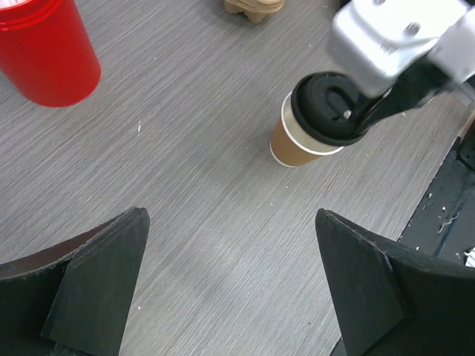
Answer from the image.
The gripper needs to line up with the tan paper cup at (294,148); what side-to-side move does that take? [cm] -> 7.0 cm right
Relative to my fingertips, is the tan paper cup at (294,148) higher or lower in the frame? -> higher
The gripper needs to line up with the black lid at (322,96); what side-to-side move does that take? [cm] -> 8.9 cm right
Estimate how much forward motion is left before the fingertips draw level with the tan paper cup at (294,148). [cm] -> 16.2 cm
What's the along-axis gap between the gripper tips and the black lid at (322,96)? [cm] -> 16.9 cm
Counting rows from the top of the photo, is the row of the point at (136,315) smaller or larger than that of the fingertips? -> larger
